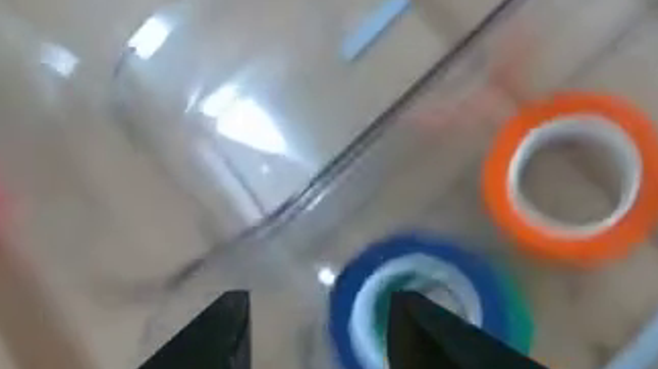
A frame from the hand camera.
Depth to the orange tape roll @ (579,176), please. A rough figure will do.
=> Approximately 27 cm.
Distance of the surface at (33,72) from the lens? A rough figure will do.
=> Approximately 36 cm.
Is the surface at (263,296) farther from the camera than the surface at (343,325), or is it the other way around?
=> The surface at (263,296).
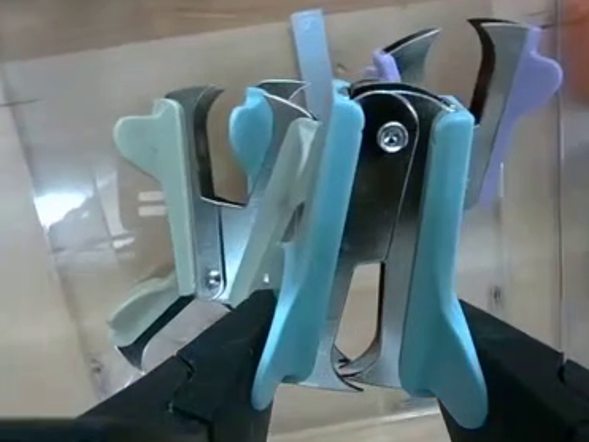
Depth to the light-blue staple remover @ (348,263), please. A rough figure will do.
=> Approximately 8 cm.
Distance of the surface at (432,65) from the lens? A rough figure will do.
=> Approximately 16 cm.
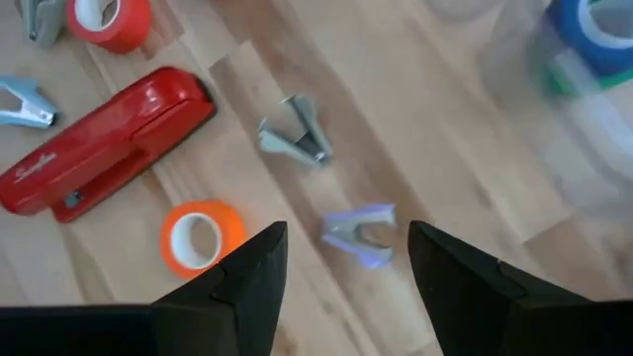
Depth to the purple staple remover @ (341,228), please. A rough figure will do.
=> Approximately 24 cm.
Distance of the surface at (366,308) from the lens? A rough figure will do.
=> Approximately 25 cm.
